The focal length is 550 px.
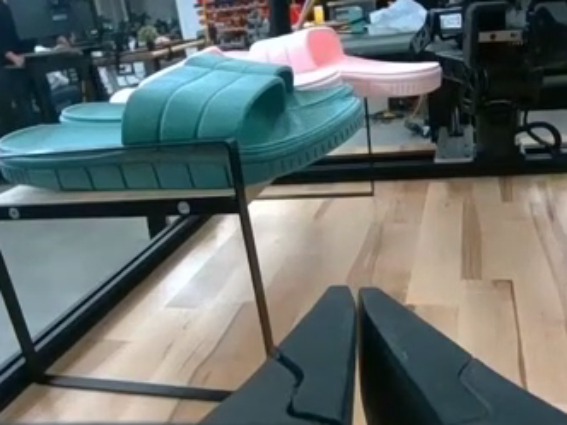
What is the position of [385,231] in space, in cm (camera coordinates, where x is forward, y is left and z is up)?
(54.8, -10.1, -1.9)

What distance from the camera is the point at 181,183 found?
1.124ft

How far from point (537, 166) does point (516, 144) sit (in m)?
0.041

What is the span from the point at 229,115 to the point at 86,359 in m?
0.243

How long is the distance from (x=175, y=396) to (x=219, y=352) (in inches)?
1.98

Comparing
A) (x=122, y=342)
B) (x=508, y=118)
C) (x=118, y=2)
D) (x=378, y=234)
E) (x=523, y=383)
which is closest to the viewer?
(x=523, y=383)

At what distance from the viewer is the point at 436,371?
69 millimetres

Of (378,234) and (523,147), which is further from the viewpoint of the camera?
(523,147)

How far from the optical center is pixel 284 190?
70.6cm

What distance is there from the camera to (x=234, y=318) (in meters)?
0.454

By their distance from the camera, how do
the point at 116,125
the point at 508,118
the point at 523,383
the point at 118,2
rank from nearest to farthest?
the point at 523,383
the point at 116,125
the point at 508,118
the point at 118,2

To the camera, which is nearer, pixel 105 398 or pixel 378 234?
pixel 105 398

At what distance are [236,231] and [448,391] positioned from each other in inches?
21.92

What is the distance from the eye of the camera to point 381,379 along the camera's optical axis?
81 mm

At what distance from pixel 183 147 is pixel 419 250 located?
259 mm

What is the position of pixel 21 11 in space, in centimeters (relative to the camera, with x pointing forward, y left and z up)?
(384.6, 179.7, 138.4)

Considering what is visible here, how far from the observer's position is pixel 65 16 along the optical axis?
403.6cm

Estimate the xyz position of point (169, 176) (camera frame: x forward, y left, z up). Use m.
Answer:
(0.344, 0.070, 0.022)

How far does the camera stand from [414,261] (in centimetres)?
48.1

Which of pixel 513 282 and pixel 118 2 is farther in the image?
pixel 118 2

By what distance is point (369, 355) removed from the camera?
0.086 meters

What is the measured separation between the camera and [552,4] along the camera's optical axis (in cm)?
50.4

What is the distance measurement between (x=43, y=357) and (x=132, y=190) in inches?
6.76
